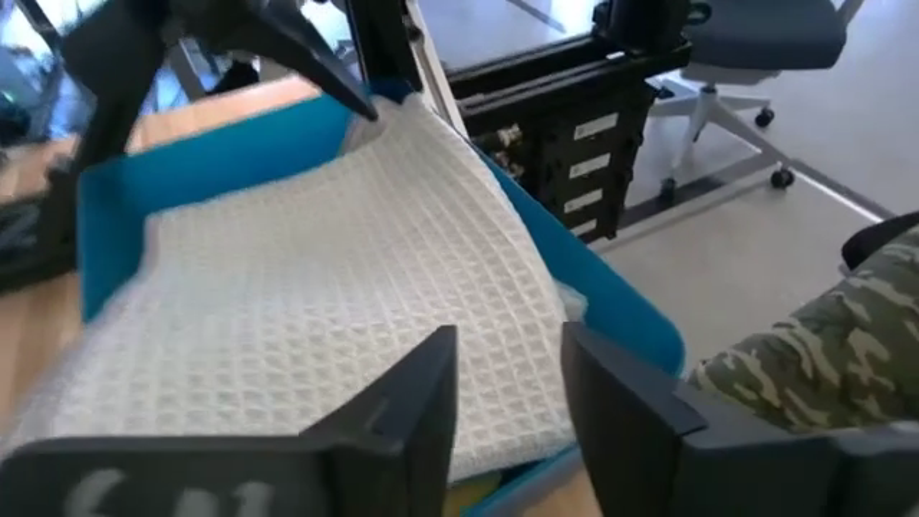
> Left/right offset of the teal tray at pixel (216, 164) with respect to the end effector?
0.159 meters left.
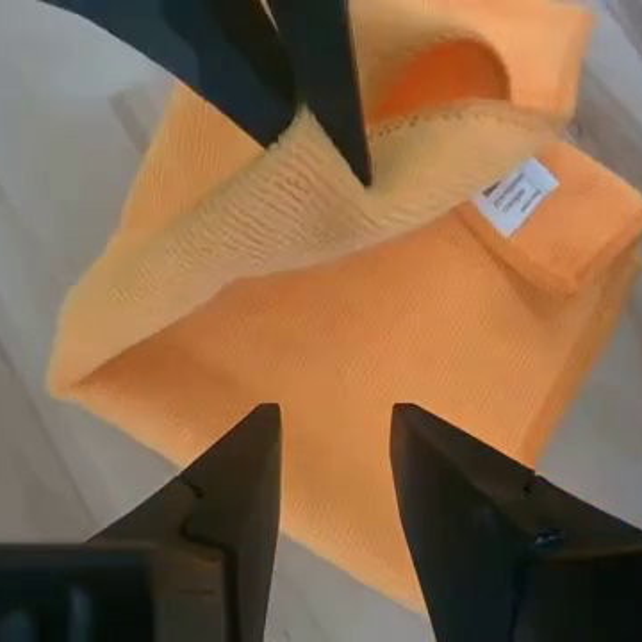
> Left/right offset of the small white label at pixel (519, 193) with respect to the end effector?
0.073 meters right.
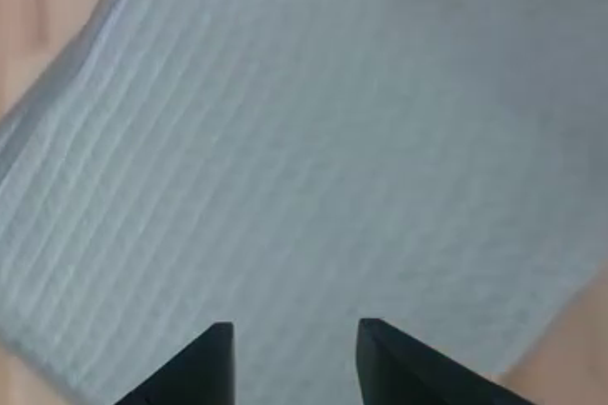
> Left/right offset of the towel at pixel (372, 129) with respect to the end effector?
0.030 meters right.
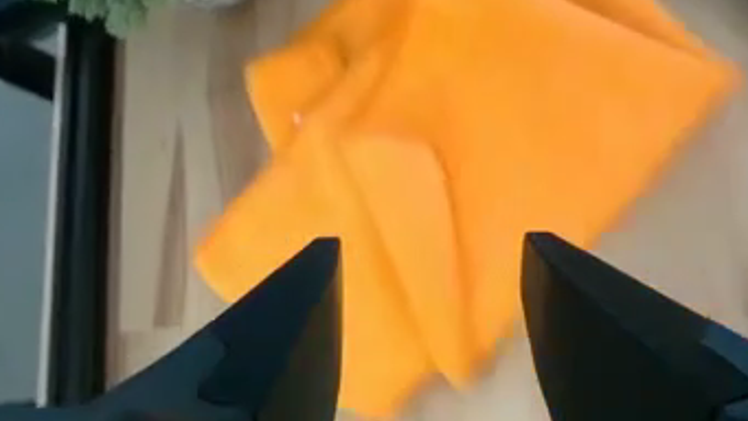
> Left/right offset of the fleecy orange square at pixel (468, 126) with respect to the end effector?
0.035 meters right.
